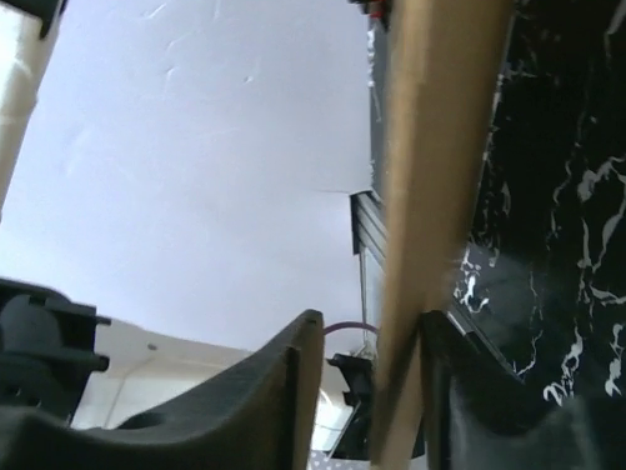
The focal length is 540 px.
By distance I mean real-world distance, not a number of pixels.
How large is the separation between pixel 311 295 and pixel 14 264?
14.49 inches

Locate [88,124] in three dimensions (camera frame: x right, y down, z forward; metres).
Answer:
(-0.232, -0.115, 0.614)

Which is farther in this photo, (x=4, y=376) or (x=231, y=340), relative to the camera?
(x=231, y=340)

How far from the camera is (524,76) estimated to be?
0.33 meters

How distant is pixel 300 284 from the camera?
0.79m

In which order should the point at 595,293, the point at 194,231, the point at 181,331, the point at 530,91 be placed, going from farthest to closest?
the point at 181,331
the point at 194,231
the point at 530,91
the point at 595,293

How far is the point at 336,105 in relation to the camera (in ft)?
2.20

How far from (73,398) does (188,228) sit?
374 mm

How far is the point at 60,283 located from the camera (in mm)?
695

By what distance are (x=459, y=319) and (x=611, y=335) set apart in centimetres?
21.3

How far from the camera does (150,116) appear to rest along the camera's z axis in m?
0.62

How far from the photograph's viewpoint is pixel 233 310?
78.6 centimetres

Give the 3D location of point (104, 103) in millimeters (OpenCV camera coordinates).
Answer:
(-213, -136, 607)

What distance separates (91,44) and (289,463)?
57.4 cm

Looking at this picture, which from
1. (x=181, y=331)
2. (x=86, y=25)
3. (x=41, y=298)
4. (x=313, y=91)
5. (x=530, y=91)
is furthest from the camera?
(x=181, y=331)

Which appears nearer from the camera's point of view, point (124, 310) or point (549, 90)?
point (549, 90)

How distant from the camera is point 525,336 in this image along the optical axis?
15.33 inches

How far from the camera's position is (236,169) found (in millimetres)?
681

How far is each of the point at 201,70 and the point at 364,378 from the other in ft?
1.23

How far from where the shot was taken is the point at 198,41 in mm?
597

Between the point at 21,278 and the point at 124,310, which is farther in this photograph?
the point at 124,310

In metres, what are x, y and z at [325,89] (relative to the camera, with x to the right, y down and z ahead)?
(0.017, -0.172, 0.656)

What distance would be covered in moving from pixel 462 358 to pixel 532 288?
0.30 meters
